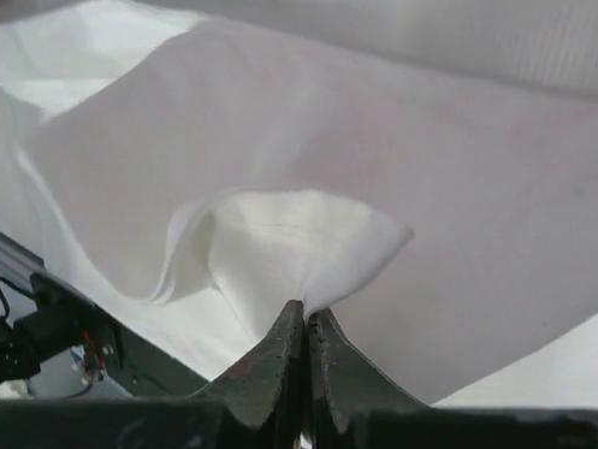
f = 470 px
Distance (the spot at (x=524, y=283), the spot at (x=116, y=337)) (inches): 19.2
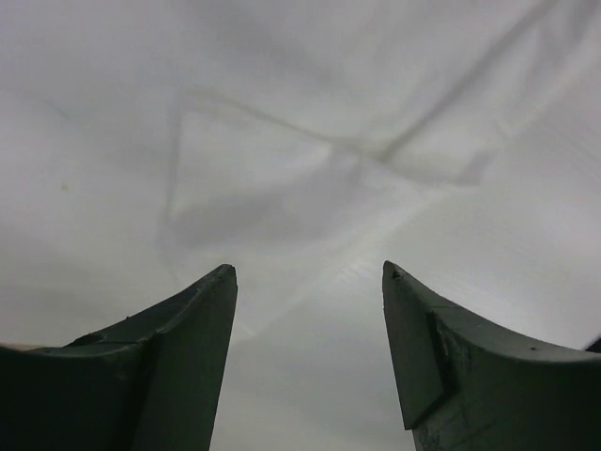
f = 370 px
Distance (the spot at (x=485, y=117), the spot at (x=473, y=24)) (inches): 1.9
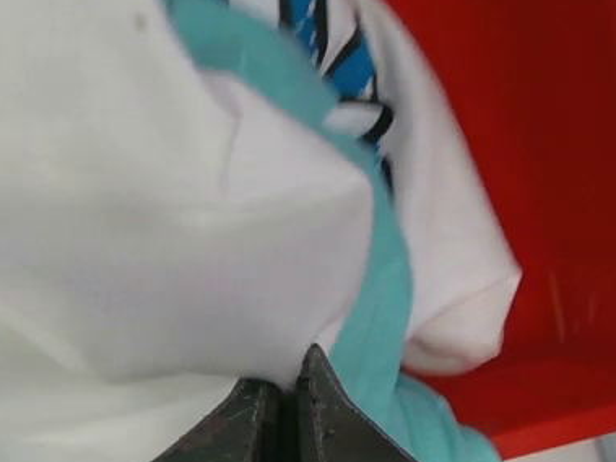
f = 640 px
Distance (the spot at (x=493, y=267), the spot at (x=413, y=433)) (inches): 3.9
